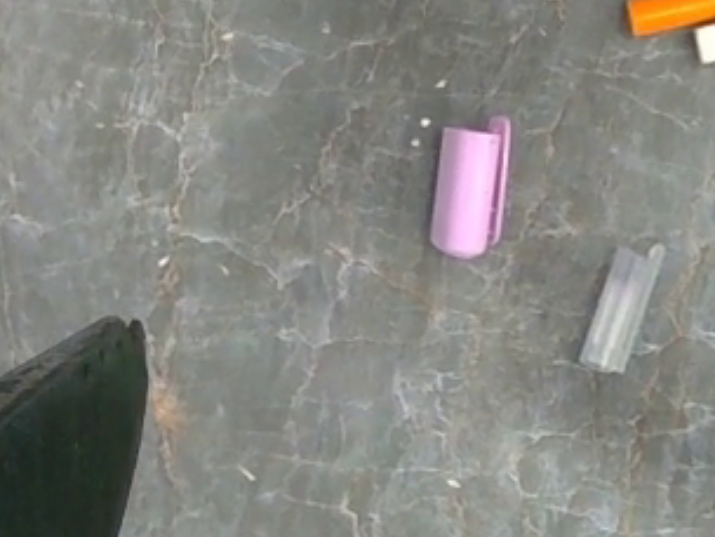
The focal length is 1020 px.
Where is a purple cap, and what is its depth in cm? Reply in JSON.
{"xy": [473, 163], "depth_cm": 31.3}
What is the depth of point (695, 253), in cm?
32.8
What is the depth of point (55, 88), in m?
0.348
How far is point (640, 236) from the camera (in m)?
0.330
